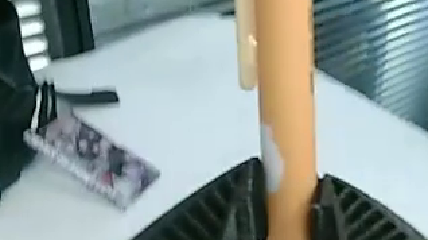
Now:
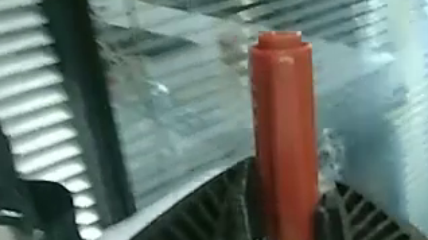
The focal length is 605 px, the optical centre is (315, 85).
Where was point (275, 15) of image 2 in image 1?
out of view
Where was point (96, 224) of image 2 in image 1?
[44, 53]
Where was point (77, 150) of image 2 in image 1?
out of view
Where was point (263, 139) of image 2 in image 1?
moved
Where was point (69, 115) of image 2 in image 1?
out of view
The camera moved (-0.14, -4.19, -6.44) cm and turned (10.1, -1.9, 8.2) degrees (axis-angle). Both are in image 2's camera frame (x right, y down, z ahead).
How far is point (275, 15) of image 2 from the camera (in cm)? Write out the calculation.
Match in image 1: out of view, so can't triangulate
Estimated depth ≈ 87.6 cm
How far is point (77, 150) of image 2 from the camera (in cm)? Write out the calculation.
Match in image 1: out of view, so can't triangulate
Estimated depth ≈ 71.9 cm
